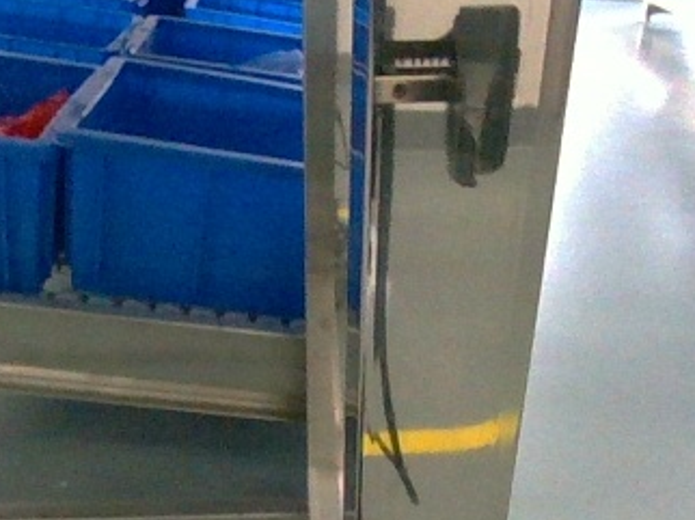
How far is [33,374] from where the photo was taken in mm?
867

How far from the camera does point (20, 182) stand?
2.725ft

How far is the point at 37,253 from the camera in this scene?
0.87 meters

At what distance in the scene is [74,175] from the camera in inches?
33.12

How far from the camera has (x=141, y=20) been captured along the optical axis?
1.47m

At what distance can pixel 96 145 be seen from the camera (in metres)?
0.83

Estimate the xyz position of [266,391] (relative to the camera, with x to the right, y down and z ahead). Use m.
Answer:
(-0.086, 0.139, 0.896)

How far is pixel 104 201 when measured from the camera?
857 mm

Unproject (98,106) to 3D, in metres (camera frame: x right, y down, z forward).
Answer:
(-0.269, -0.164, 0.940)

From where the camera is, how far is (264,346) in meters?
0.87

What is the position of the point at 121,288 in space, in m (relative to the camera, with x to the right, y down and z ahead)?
(-0.239, 0.030, 0.901)

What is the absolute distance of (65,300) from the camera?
2.787 ft
